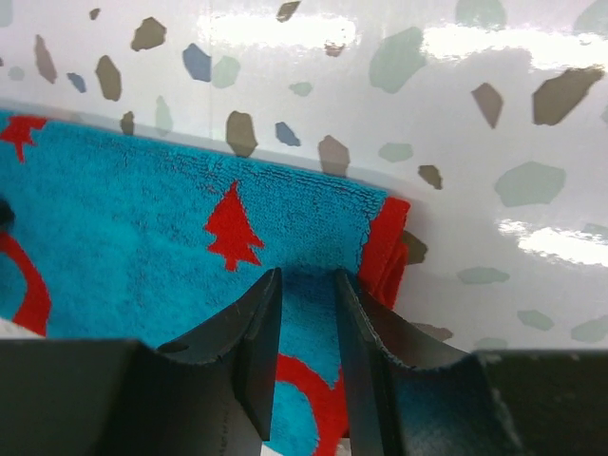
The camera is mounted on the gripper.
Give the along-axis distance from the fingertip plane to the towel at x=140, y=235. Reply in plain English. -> Only counting the approach direction, the towel at x=140, y=235 is forward of the fingertip plane by 31 mm.
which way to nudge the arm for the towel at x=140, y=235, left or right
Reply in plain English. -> Compared with the jaws, the towel at x=140, y=235 is off to the left.
